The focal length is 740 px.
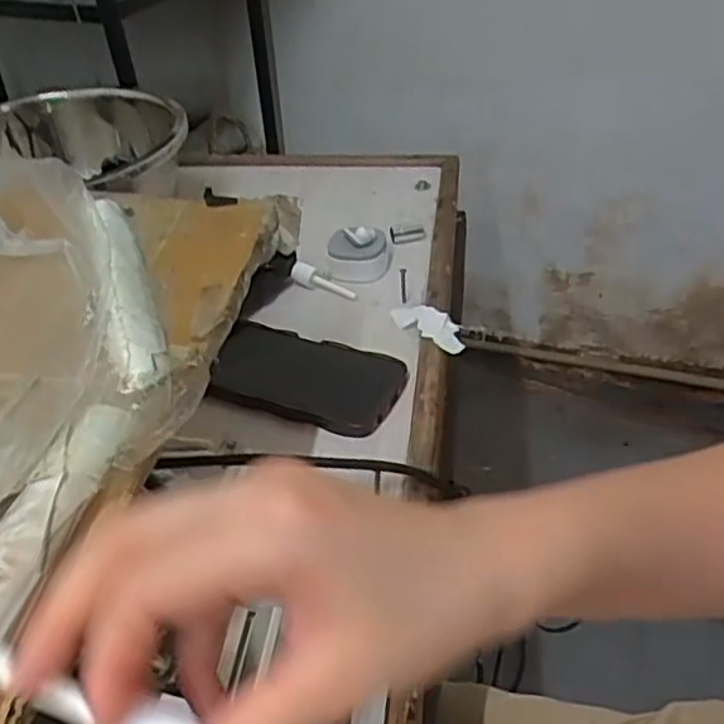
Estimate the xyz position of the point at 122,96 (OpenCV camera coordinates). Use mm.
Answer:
(-245, -272, 758)

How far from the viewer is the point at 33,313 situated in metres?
0.389

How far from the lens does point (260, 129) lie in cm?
156.9

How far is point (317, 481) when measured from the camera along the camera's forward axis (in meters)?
0.210

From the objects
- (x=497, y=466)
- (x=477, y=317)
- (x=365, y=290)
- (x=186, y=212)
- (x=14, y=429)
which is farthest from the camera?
(x=477, y=317)

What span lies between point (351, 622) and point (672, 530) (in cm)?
14.1

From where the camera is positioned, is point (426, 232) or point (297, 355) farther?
point (426, 232)

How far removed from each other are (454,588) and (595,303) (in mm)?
1433

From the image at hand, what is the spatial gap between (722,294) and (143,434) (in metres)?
1.274

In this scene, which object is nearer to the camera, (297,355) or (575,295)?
(297,355)

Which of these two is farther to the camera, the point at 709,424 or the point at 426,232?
the point at 709,424

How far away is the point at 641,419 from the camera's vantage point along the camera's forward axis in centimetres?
157.6

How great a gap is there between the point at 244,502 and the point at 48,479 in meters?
0.129

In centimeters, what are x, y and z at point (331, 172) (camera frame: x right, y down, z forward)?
(-3.7, -22.9, 89.1)

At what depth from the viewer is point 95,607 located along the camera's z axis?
0.193m

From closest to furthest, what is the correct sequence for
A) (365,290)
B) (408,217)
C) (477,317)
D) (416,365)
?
1. (416,365)
2. (365,290)
3. (408,217)
4. (477,317)

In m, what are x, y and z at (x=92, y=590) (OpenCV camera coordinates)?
(-0.072, 0.061, 0.197)

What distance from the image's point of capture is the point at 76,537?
27.7 centimetres

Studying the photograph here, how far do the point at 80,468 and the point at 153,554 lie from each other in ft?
0.384

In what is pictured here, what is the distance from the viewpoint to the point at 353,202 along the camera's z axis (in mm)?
875

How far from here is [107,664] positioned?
0.188 meters

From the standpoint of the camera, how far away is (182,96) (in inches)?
58.38
